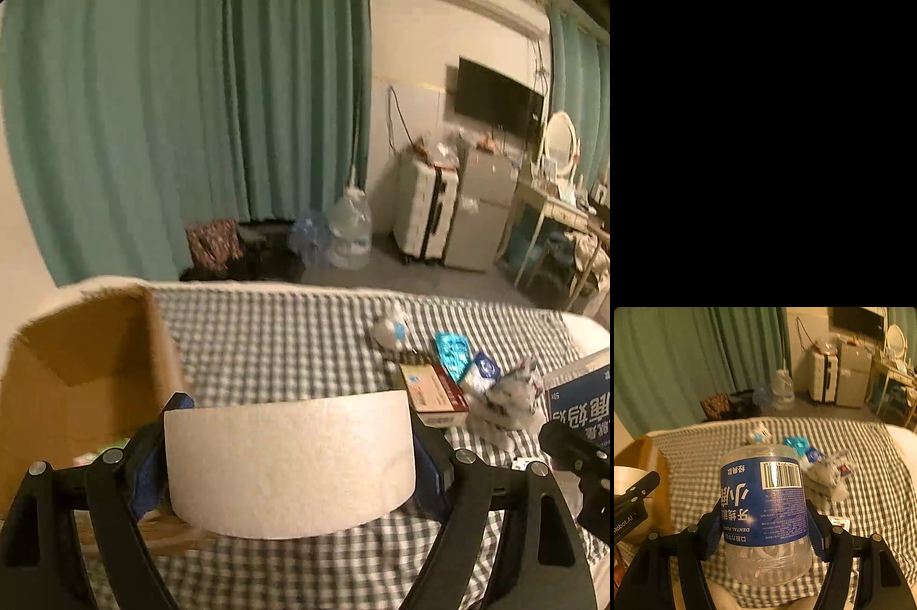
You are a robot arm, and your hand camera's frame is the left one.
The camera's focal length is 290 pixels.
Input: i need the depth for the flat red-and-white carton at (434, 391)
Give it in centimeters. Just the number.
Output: 30.7
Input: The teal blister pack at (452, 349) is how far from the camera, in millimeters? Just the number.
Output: 399
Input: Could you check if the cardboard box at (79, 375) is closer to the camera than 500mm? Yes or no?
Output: yes
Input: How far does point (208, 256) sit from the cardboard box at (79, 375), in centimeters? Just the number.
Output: 125.0
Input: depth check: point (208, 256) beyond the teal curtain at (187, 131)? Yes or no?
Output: yes
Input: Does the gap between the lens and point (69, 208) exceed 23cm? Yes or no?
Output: yes
